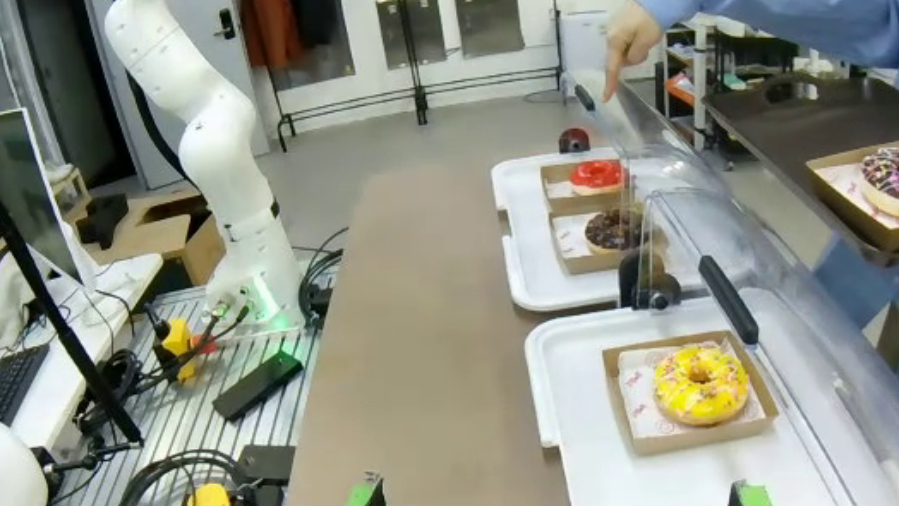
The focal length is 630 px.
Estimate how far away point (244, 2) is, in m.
3.270
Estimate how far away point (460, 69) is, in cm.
395.8
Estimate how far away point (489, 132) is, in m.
3.531
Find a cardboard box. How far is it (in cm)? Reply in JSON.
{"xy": [731, 431], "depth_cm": 54.8}
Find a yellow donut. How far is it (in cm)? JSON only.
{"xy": [702, 385], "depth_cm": 57.8}
